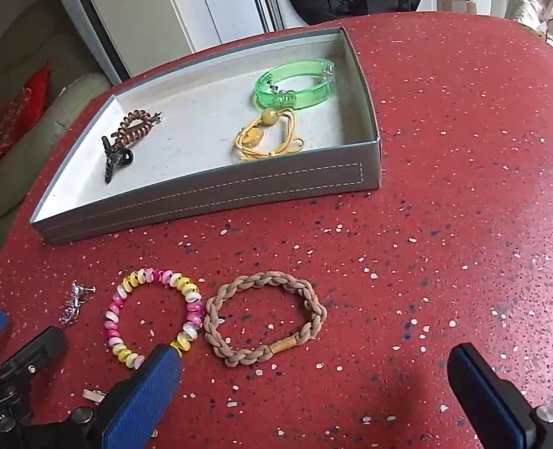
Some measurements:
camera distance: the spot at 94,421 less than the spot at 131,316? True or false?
True

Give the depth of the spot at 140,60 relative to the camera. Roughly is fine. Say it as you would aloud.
Ninety-one centimetres

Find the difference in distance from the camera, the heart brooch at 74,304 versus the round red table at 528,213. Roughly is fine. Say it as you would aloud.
Four centimetres

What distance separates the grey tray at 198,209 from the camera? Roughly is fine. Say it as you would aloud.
Twenty centimetres

